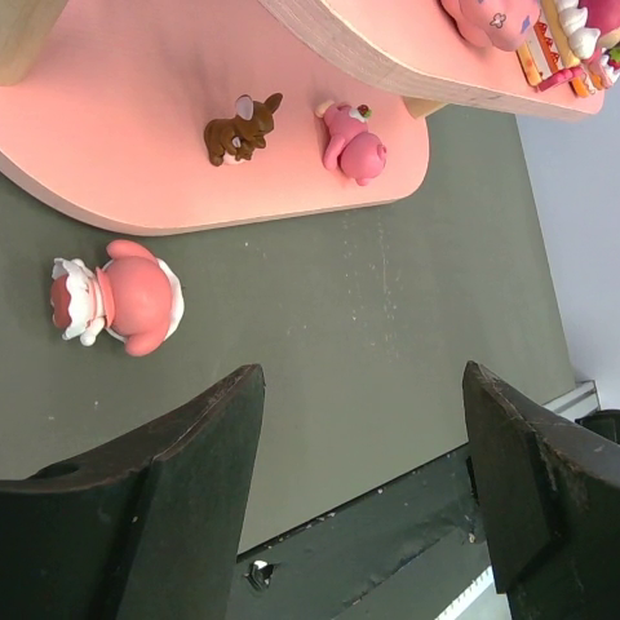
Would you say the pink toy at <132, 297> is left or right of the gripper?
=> Left
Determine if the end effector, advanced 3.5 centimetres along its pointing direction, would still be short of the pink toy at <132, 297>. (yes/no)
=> Yes
